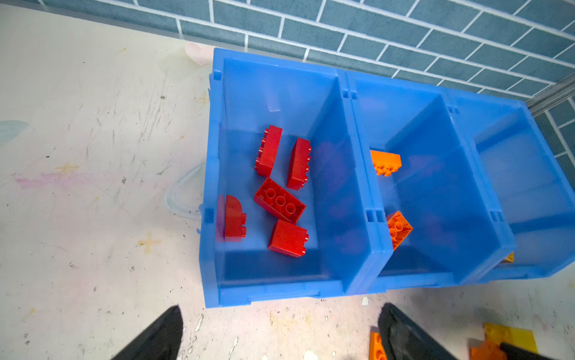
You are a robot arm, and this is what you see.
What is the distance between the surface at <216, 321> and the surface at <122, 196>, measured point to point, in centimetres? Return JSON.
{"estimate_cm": 18.3}
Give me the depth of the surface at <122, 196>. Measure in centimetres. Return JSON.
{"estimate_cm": 25.1}
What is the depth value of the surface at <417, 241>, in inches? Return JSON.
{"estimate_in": 11.5}
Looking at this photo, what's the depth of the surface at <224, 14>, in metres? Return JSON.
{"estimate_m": 0.358}
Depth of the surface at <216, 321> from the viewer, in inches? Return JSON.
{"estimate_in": 9.0}
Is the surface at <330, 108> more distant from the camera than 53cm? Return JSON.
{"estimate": false}
